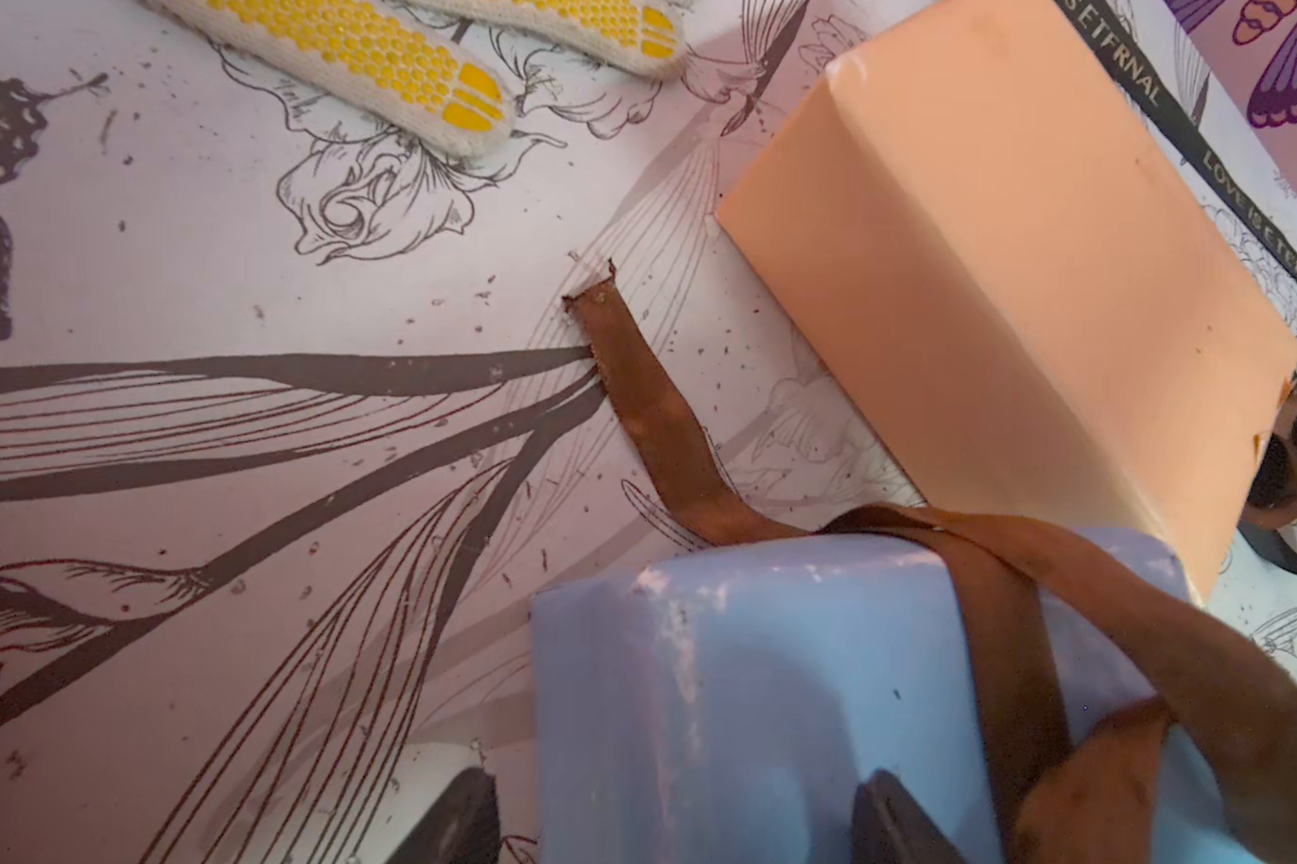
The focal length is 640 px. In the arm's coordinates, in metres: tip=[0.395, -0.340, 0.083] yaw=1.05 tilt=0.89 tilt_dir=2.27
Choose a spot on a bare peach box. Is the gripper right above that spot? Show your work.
Bare peach box: at (971, 227)
Where the gripper would land: (679, 807)
Offset right in the image ≈ 0.086 m
Offset up in the image ≈ 0.124 m
Image right, in the arm's axes = (cos(yaw), sin(yaw)) = (cos(1.05), sin(1.05)) = (0.498, 0.867)
Image up, in the arm's axes = (-sin(yaw), cos(yaw)) = (-0.867, 0.498)
Move = offset right * image right + offset up * image up = 0.086 * (0.498, 0.867) + 0.124 * (-0.867, 0.498) = (-0.065, 0.136) m
Target = tip + move = (0.395, -0.340) + (-0.065, 0.136) = (0.330, -0.204) m
Length of the move = sqrt((-0.065)^2 + 0.136^2) = 0.151 m
Lined up (within 0.02 m)? 0.151 >= 0.02, so no
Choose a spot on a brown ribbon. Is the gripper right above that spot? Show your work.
Brown ribbon: at (1223, 672)
Where the gripper would land: (679, 807)
Offset right in the image ≈ 0.082 m
Offset up in the image ≈ 0.017 m
Image right, in the arm's axes = (cos(yaw), sin(yaw)) = (cos(1.05), sin(1.05)) = (0.498, 0.867)
Image up, in the arm's axes = (-sin(yaw), cos(yaw)) = (-0.867, 0.498)
Move = offset right * image right + offset up * image up = 0.082 * (0.498, 0.867) + 0.017 * (-0.867, 0.498) = (0.026, 0.080) m
Target = tip + move = (0.395, -0.340) + (0.026, 0.080) = (0.421, -0.260) m
Length of the move = sqrt(0.026^2 + 0.080^2) = 0.084 m
Lined up (within 0.02 m)? 0.084 >= 0.02, so no
